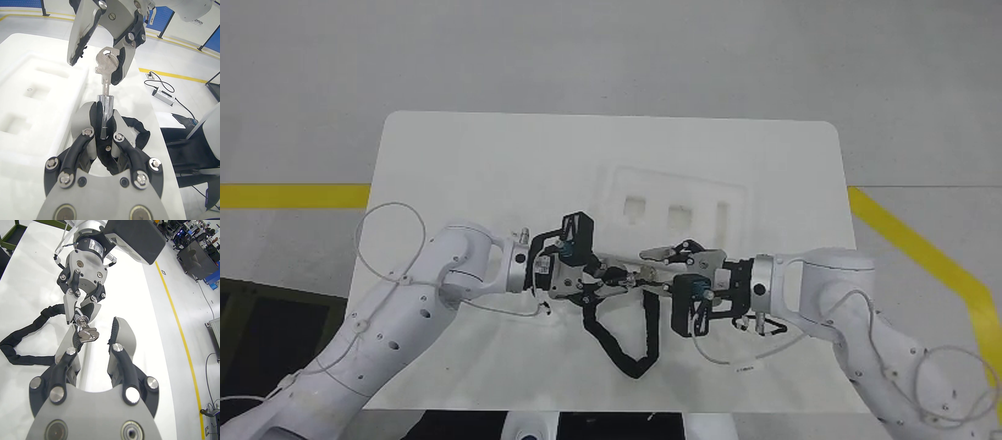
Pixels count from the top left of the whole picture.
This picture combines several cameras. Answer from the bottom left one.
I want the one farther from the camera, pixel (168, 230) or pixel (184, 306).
pixel (168, 230)
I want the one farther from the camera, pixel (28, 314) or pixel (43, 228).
pixel (43, 228)
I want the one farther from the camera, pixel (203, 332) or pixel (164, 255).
pixel (164, 255)
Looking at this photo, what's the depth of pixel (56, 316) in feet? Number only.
0.9
